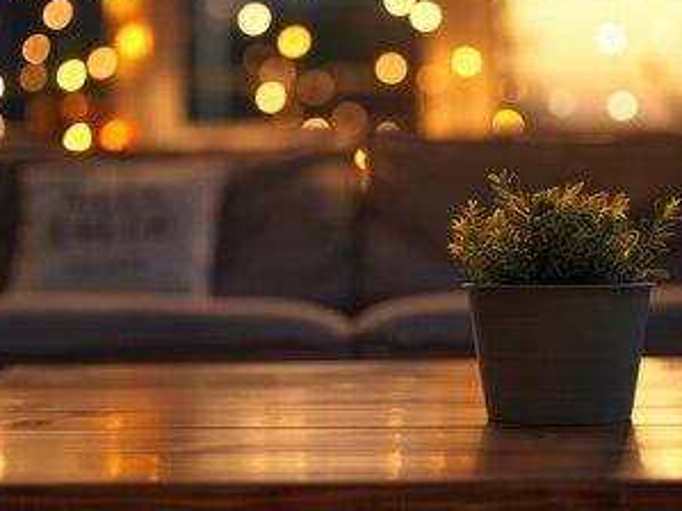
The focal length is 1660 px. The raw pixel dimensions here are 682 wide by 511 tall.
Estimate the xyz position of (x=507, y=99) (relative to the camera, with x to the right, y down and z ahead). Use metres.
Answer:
(0.58, -0.55, 5.79)

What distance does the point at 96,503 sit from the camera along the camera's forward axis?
128cm

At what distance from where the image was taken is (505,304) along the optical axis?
1610 millimetres

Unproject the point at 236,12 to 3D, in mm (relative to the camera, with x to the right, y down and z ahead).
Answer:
(-387, -897, 6126)

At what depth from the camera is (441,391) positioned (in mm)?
1969

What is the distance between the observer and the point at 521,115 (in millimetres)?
5799

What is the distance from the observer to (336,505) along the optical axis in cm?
128

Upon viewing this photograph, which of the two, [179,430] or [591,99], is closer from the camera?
[179,430]

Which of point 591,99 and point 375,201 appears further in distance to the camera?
point 591,99

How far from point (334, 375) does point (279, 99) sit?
4.07 meters

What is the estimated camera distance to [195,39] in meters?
6.12

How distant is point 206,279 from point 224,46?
8.67 ft

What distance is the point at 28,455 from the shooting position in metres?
1.45

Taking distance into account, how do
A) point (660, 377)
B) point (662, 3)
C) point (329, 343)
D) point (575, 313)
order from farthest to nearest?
point (662, 3) > point (329, 343) > point (660, 377) > point (575, 313)

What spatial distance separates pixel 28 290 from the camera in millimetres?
3563

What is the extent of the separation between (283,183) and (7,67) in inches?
102

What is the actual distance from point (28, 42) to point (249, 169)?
2546 mm

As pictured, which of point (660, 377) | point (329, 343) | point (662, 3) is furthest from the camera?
point (662, 3)

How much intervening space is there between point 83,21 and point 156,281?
2781mm

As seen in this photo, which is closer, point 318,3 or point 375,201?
point 375,201

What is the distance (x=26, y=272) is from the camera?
142 inches

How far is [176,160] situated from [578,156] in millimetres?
923

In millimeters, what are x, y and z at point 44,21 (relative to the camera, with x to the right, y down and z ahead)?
(-1094, -863, 6126)
